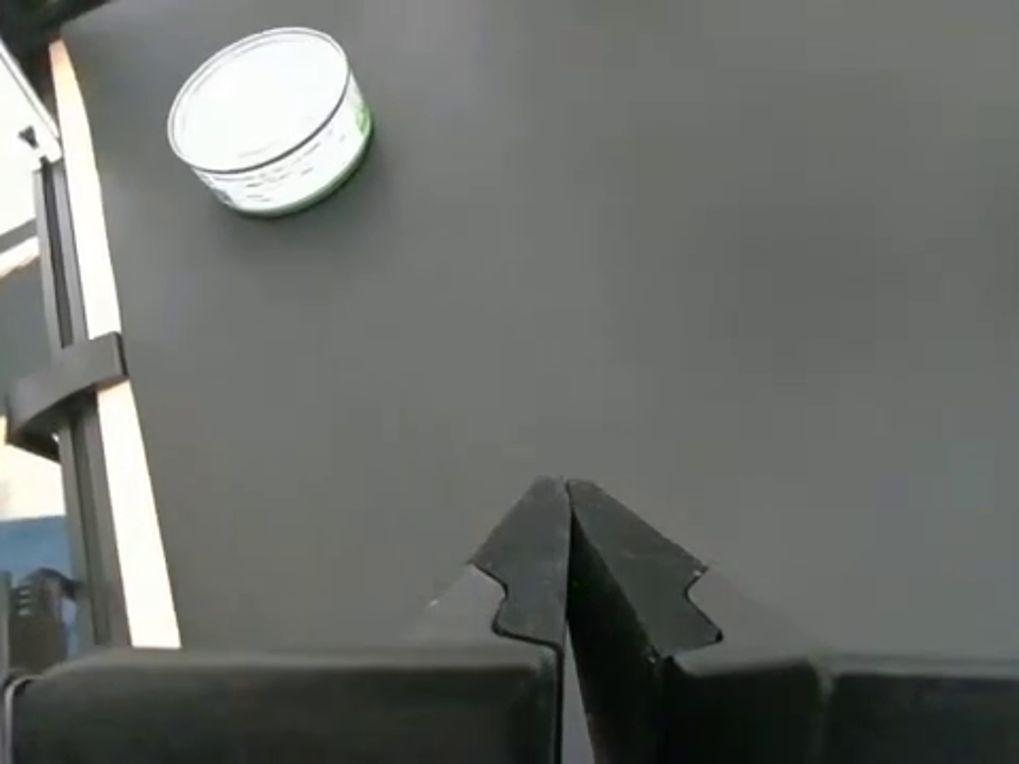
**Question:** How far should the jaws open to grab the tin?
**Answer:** About 8.2 centimetres.

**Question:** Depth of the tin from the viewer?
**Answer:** Estimated at 29.3 centimetres.

